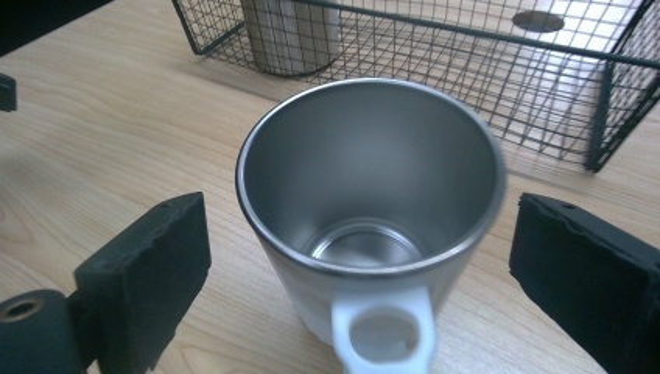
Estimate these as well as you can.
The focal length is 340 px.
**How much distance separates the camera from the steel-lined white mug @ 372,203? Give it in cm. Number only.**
17.6

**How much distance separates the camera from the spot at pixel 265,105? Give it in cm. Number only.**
30.0

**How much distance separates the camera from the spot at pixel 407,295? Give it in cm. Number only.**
8.9

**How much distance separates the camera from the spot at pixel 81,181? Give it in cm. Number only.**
26.2

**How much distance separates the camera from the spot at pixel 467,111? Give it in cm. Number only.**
11.5

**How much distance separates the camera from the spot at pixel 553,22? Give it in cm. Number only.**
34.7

